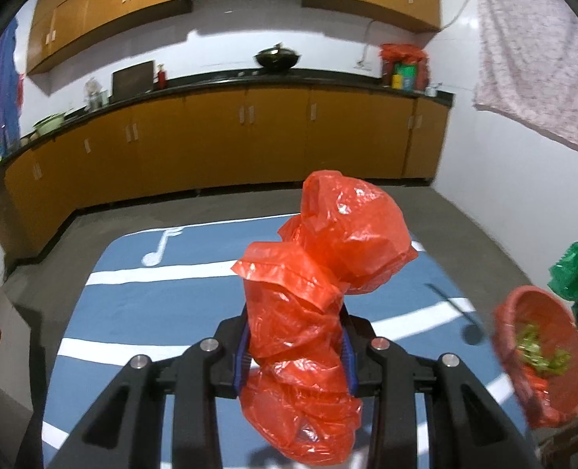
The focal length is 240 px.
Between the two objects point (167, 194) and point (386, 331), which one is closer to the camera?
point (386, 331)

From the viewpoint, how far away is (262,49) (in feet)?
4.810

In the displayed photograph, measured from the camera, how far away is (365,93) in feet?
4.280

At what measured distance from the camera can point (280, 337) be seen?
0.257 feet

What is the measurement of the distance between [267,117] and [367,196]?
1440 millimetres

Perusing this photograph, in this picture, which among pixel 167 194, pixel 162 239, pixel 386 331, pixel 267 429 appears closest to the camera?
pixel 267 429

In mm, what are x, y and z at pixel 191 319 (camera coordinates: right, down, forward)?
(-113, 96, 245)

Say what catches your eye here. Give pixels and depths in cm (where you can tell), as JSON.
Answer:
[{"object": "crumpled red plastic bag", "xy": [320, 287], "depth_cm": 7.7}, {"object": "basket", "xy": [546, 353]}, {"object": "blue mat", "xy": [172, 299], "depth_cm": 26.8}, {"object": "green bag", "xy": [576, 277]}]

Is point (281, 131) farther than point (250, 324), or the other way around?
point (281, 131)

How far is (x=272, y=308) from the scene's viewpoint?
0.079 metres

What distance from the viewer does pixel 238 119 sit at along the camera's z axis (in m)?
1.310

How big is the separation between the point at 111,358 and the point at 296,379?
0.821ft

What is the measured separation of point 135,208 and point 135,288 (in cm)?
152.6

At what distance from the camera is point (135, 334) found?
8.64 inches

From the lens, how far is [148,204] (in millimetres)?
1522

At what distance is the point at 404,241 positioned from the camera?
3.20 inches

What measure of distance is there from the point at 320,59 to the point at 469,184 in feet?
5.017

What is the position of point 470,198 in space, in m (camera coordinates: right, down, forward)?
(1.342, -0.282, 1.387)
